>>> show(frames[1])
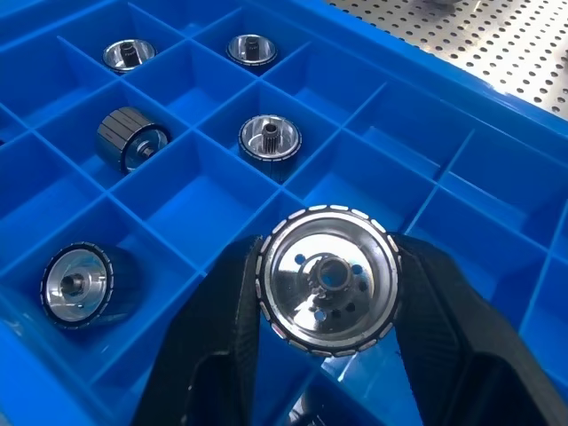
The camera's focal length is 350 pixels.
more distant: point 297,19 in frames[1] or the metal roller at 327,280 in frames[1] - point 297,19 in frames[1]
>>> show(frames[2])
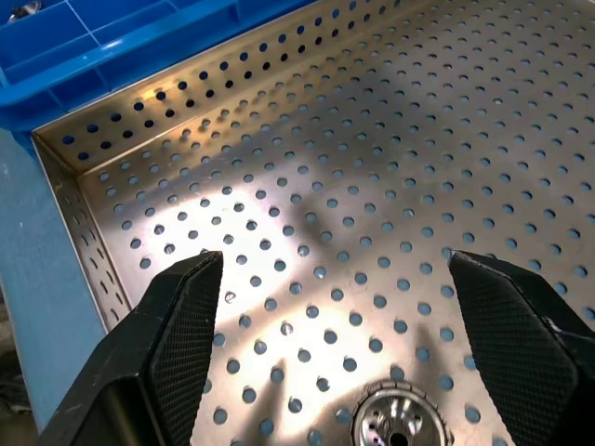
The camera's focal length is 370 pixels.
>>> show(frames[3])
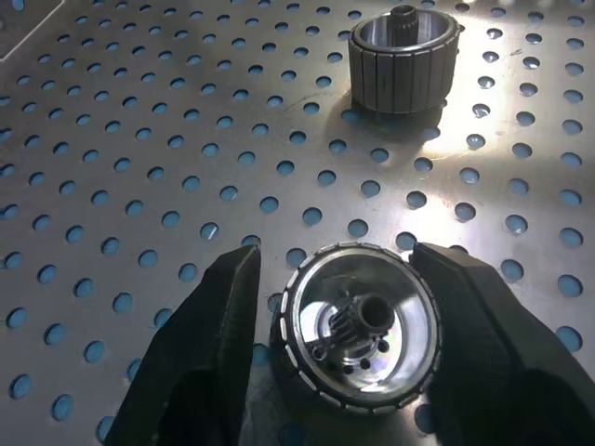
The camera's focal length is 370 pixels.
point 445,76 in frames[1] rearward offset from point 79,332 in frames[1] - 0.033 m
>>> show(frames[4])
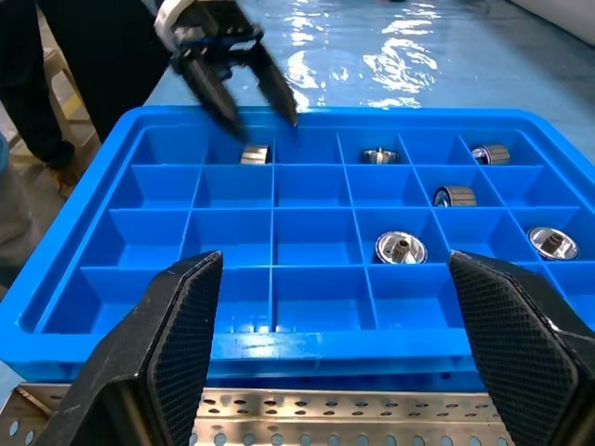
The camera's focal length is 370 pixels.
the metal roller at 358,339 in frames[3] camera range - 0.085 m
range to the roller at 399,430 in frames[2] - 0.136 m
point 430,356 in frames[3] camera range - 0.082 m
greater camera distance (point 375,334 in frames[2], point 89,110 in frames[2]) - point 89,110 in frames[2]
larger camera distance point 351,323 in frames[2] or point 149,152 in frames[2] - point 149,152 in frames[2]
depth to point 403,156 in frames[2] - 0.216 m
